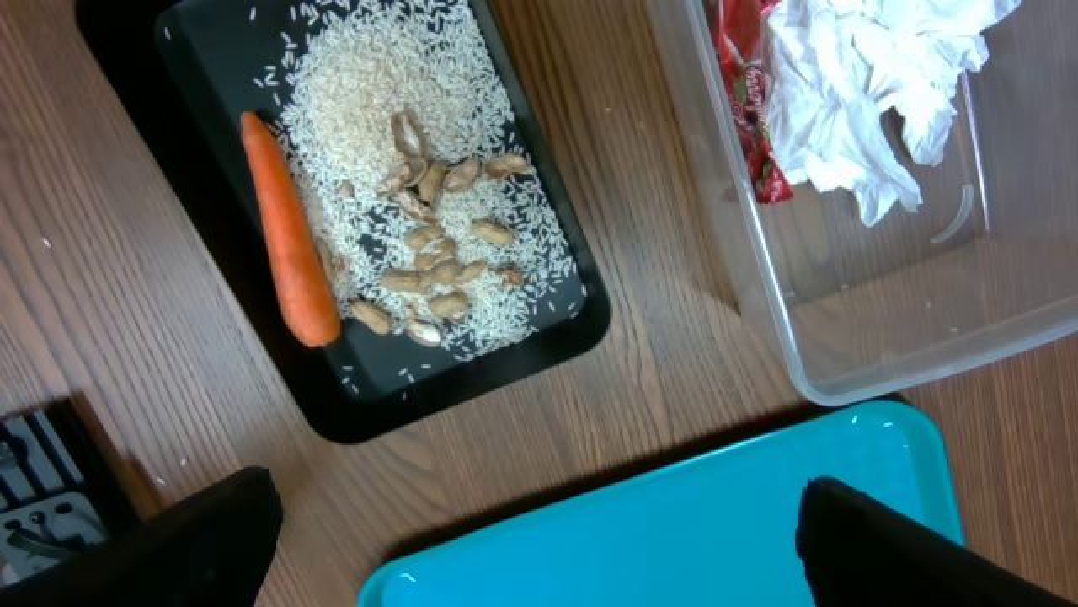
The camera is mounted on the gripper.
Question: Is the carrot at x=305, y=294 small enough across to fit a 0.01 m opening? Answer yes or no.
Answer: No

